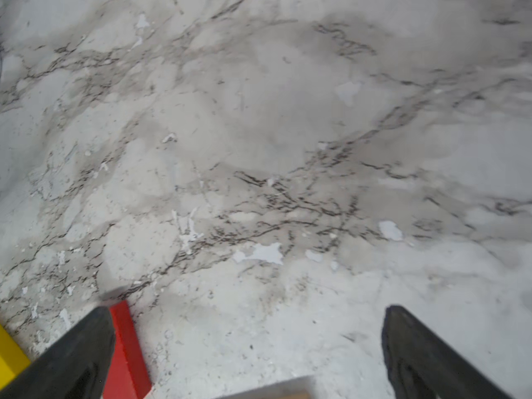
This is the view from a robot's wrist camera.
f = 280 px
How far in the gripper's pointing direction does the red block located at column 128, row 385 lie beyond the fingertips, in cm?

4.3 centimeters from the fingertips.

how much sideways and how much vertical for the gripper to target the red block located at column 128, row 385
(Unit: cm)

7.6 centimeters left and 11.8 centimeters down.

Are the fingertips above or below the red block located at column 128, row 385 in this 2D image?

The fingertips appear above the red block located at column 128, row 385 in the 2D image.

